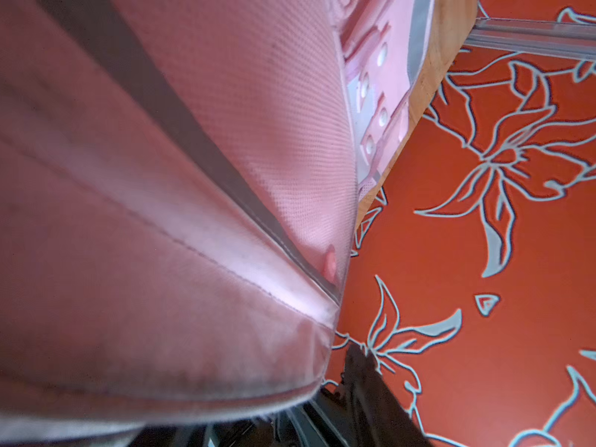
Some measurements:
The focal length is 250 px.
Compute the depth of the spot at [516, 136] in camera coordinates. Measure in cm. Around 50 cm
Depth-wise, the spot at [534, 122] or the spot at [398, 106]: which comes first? The spot at [398, 106]
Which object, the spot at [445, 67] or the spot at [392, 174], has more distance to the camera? The spot at [392, 174]
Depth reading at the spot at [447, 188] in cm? Around 55 cm
